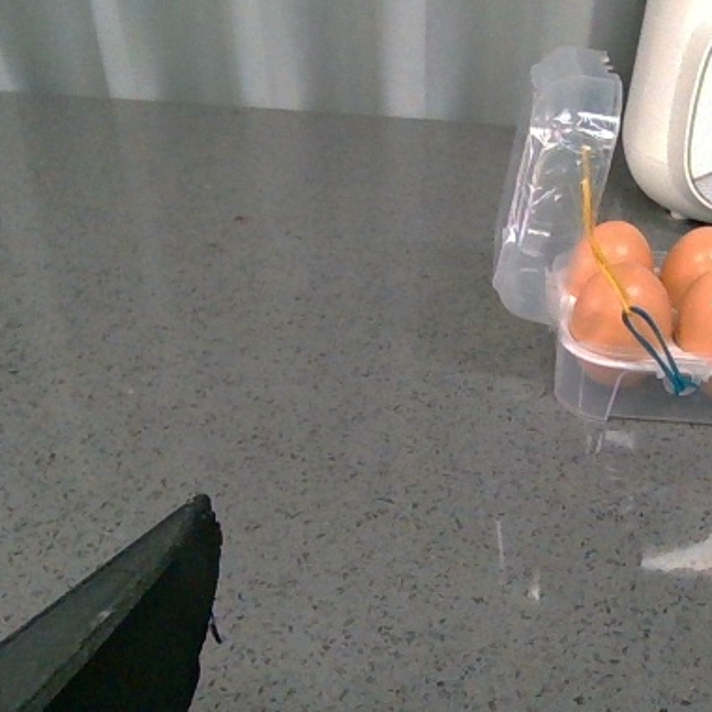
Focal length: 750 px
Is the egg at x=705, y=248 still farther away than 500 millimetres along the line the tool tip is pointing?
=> No.
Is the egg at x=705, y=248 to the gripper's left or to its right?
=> Looks like right.
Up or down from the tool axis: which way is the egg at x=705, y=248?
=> Shift down.
